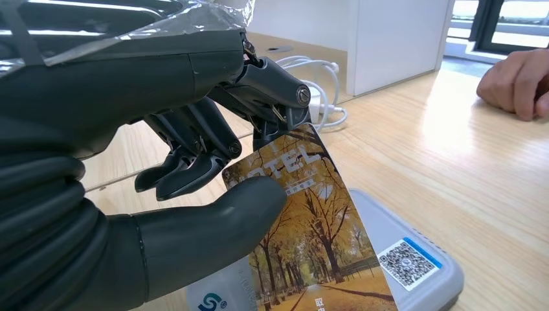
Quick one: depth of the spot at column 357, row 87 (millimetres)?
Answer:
381 millimetres
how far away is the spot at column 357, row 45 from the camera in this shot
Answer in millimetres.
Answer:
350 millimetres
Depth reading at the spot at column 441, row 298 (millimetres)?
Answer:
128 millimetres
